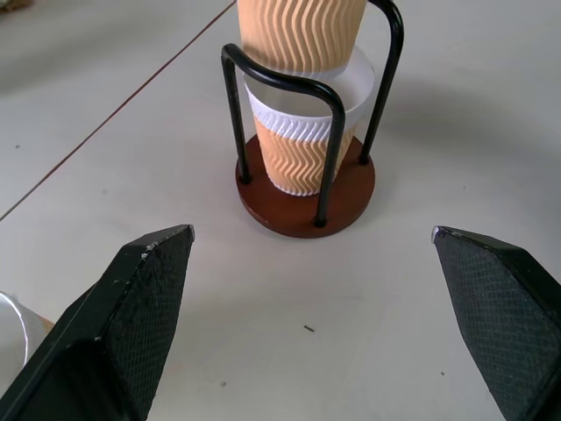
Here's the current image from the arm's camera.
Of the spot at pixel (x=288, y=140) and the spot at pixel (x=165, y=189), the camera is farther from the spot at pixel (x=165, y=189).
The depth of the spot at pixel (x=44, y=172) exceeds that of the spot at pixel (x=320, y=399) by 2.9in.
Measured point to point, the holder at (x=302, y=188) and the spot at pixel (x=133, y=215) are 4.7in apart.
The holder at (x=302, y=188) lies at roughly 8.9in from the camera.
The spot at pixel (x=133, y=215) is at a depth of 9.5in.
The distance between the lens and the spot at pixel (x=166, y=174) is 10.2in.
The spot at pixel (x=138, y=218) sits 9.5in from the camera.
